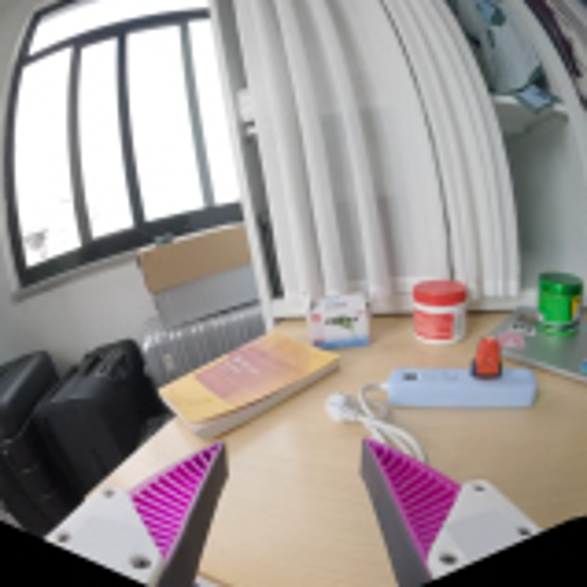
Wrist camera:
Relative to the camera, the point at (x=193, y=515) sits at a depth of 7.9 centimeters.
The camera is separated from the point at (x=374, y=160) by 56.5 centimeters.
The z-distance from the camera to the point at (x=256, y=311) is 93.4 centimeters.
Along the camera's viewing axis, the point at (x=433, y=518) is 7.0 centimeters out.
